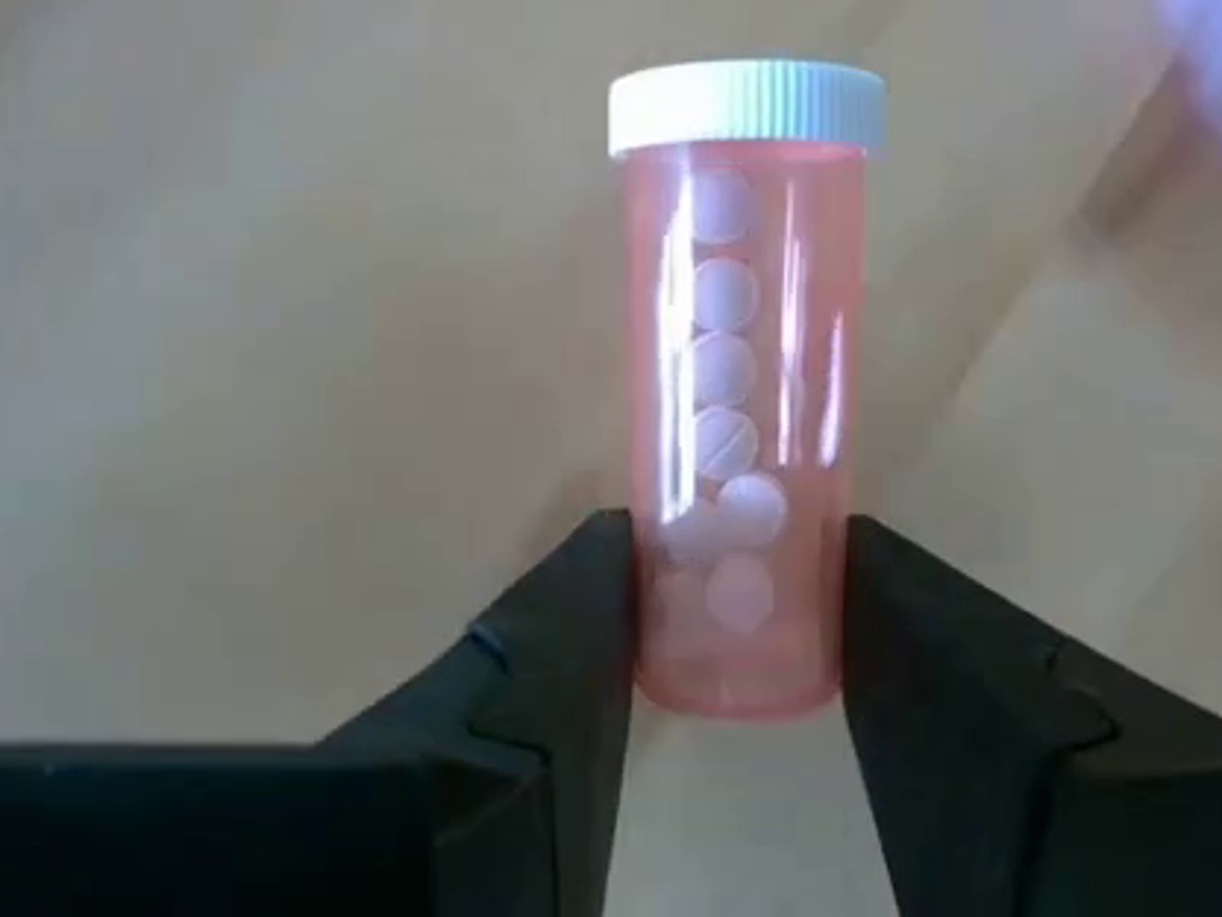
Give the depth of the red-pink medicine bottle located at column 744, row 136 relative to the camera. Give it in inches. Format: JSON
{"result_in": 3.5}
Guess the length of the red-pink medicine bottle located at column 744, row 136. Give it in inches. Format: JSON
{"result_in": 2.5}
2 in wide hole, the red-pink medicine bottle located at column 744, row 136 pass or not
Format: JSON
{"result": true}
